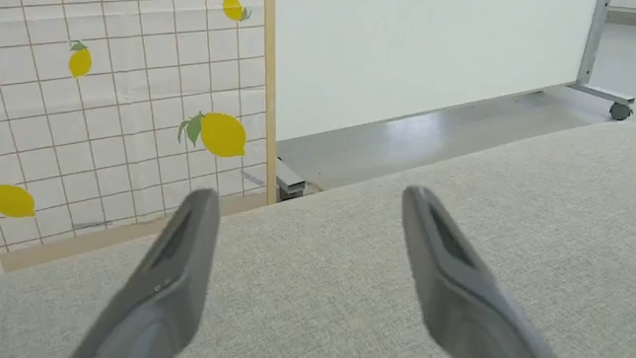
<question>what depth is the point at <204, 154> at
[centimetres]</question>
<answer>Approx. 82.2 cm.</answer>
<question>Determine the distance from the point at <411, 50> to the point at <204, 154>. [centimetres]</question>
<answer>Approx. 61.8 cm.</answer>
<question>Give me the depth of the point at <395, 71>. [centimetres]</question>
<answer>Approx. 118.9 cm.</answer>
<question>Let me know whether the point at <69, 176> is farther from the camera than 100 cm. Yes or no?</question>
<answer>No.</answer>
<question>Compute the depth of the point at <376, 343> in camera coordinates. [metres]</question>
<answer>Approx. 0.231 m.</answer>
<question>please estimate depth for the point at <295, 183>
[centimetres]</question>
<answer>Approx. 95.7 cm.</answer>
